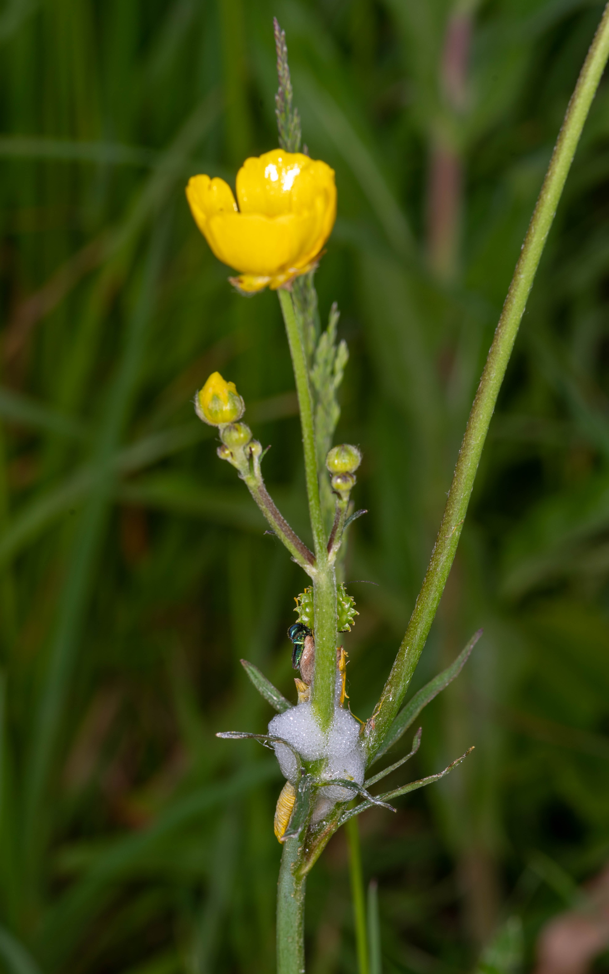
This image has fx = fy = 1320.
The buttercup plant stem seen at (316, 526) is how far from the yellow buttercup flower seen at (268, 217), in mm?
approximately 51 millimeters
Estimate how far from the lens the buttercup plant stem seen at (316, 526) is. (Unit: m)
approximately 0.17 meters
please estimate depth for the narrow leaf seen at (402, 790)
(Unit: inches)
approximately 7 inches
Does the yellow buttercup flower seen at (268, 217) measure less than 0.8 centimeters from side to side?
no
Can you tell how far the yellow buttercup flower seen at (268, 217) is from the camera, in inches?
approximately 8 inches
